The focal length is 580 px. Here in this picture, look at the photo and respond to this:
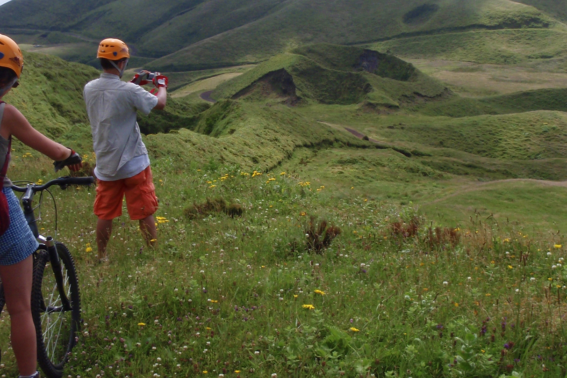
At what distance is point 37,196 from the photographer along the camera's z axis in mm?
10924

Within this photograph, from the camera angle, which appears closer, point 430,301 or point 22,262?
point 22,262

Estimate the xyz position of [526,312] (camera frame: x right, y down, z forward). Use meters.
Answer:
(2.11, 1.08, 5.10)

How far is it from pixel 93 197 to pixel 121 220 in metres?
2.08

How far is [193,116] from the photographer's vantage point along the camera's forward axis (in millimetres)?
38631

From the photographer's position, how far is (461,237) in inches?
353

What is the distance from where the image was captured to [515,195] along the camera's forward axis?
33.4m

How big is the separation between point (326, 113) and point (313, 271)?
2213 inches

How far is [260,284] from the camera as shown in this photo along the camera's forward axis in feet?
20.2

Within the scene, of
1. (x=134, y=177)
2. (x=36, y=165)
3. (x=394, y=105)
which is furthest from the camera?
(x=394, y=105)

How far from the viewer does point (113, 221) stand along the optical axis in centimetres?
883

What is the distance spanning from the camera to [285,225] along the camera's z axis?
29.4ft

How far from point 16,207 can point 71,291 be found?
4.30 ft

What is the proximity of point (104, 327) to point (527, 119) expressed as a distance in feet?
204

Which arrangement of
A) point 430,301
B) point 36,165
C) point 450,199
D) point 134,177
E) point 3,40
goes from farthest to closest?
point 450,199 → point 36,165 → point 134,177 → point 430,301 → point 3,40

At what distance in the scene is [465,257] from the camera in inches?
305

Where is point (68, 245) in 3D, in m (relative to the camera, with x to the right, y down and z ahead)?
(-2.91, 0.77, 7.86)

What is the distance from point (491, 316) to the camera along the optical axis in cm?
527

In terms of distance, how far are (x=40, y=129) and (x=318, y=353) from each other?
72.7ft

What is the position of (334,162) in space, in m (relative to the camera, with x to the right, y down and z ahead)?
(3.33, -1.71, 37.75)

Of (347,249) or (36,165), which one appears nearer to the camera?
(347,249)

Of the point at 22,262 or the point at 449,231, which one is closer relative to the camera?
the point at 22,262

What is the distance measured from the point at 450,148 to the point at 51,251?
176ft
